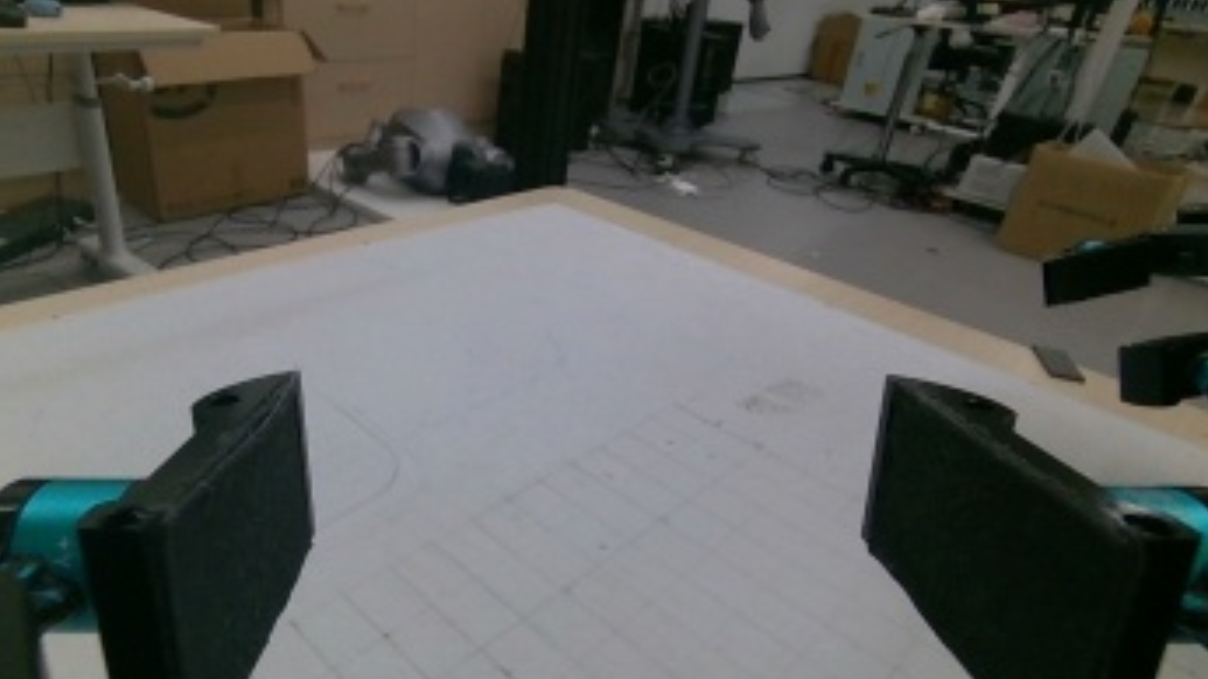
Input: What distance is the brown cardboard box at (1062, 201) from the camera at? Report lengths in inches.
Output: ~102.3 inches.
